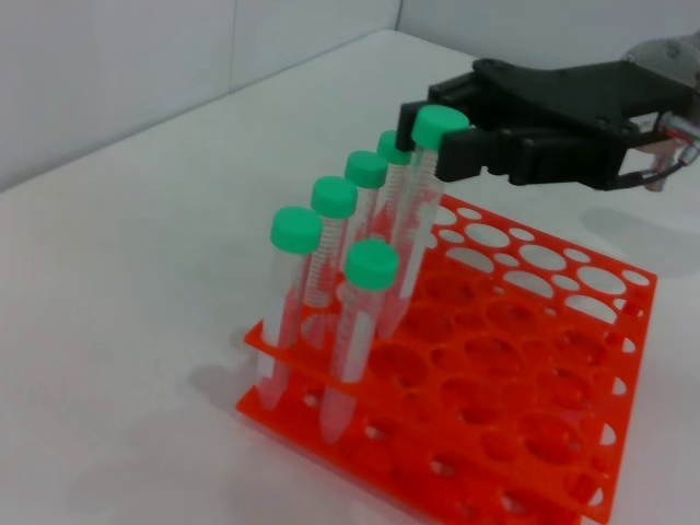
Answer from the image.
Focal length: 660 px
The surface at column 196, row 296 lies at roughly 0.395 m from the camera.
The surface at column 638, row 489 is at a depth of 0.339 m.
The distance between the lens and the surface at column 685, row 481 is 0.348 m.
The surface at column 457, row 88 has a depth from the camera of 0.319 m.
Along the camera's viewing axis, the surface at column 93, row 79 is 0.492 m out.
